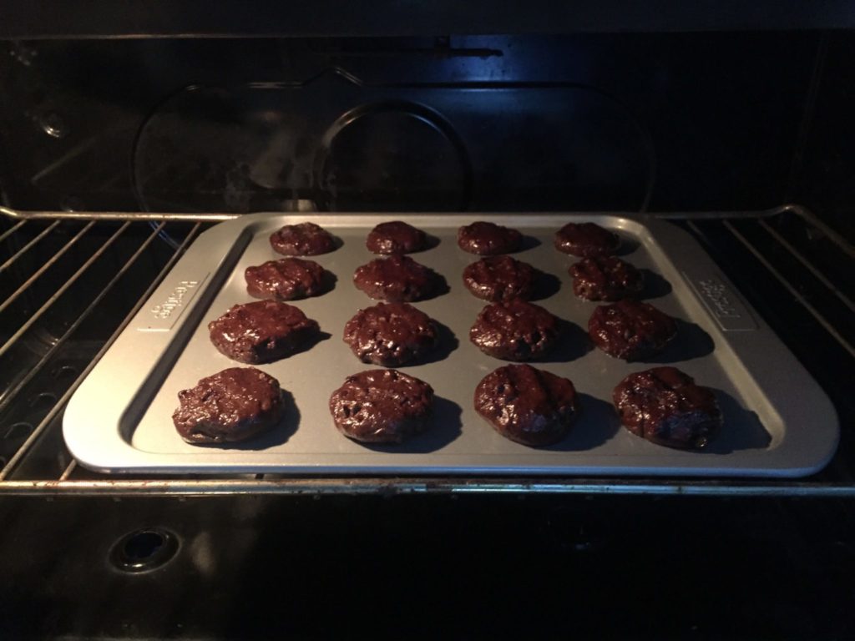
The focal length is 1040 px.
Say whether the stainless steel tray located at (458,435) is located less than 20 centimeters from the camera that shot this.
nope
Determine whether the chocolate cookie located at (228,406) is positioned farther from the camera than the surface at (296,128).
nope
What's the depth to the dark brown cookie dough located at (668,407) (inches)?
Somewhere near 20.9 inches.
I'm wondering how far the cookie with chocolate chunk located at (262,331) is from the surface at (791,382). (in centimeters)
Approximately 29.3 centimeters.
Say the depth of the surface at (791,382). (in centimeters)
Maybe 56.1 centimeters.
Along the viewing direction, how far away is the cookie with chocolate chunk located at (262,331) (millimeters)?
Approximately 594 millimeters.
